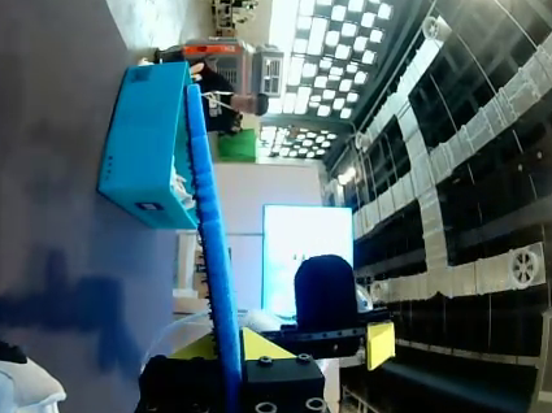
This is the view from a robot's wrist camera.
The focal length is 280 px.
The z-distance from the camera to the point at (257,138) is 26 feet.
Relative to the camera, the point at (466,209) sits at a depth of 16 feet.
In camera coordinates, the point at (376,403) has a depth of 17 feet.
